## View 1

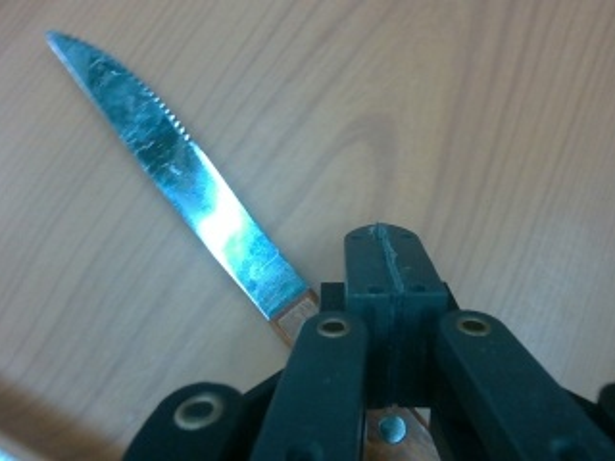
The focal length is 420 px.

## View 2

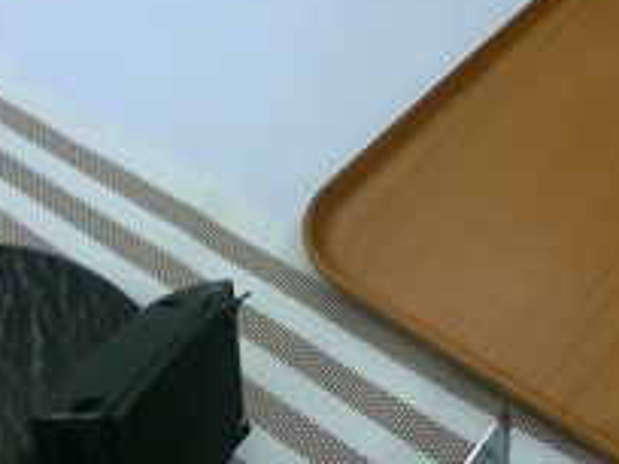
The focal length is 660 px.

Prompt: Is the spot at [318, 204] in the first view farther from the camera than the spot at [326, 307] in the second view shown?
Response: no

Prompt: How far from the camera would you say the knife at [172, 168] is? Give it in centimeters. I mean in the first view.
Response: 12.3

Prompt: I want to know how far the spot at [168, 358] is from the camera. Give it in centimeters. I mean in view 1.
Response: 11.1

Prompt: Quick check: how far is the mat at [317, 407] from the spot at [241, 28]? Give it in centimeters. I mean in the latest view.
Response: 24.0

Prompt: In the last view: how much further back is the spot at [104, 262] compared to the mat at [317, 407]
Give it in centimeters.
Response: 6.1

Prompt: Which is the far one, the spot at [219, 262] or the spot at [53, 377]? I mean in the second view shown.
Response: spot at [219, 262]

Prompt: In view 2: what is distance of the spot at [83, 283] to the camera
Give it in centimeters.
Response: 25.0

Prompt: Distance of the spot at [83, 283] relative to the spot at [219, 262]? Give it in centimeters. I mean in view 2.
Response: 5.0

